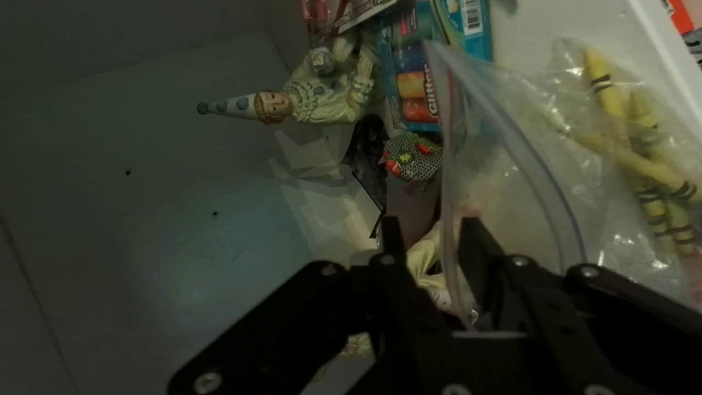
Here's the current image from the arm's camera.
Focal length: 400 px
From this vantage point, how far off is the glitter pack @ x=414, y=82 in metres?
0.295
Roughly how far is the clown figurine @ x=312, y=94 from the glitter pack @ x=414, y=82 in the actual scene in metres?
0.106
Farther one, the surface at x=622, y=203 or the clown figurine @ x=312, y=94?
clown figurine @ x=312, y=94
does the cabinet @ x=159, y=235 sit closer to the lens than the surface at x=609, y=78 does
No
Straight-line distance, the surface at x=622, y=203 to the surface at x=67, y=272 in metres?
0.523
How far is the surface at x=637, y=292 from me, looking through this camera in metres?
0.110
